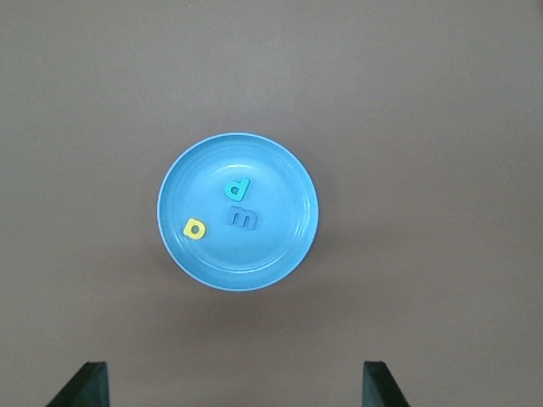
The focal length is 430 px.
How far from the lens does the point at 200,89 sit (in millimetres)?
533

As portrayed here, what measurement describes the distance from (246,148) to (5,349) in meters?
0.423

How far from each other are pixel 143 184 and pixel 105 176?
1.92 inches

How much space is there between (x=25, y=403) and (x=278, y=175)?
0.466 metres

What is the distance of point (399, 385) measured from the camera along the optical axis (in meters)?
0.595

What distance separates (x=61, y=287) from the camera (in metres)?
0.560

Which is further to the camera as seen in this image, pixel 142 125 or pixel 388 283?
pixel 388 283

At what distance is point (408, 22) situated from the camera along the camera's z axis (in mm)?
531

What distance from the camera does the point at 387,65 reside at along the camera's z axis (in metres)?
0.537

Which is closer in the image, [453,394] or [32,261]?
[32,261]

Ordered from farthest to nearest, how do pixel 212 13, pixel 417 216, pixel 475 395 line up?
pixel 475 395
pixel 417 216
pixel 212 13

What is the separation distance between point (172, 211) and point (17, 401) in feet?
1.145

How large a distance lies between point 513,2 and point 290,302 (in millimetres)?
467

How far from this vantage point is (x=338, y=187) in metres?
0.556

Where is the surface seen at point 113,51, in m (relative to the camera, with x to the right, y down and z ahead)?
(-0.193, -0.185, 0.523)

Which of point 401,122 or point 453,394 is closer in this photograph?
point 401,122

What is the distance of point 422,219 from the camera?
0.565 metres

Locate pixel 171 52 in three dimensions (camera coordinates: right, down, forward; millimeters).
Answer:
(-123, -184, 526)

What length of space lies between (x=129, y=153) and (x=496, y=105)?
467 millimetres

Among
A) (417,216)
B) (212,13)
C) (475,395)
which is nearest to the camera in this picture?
(212,13)

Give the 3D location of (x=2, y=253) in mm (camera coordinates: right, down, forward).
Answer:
(-350, 65, 552)

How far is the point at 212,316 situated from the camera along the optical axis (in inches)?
22.54

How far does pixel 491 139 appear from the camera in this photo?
554 millimetres
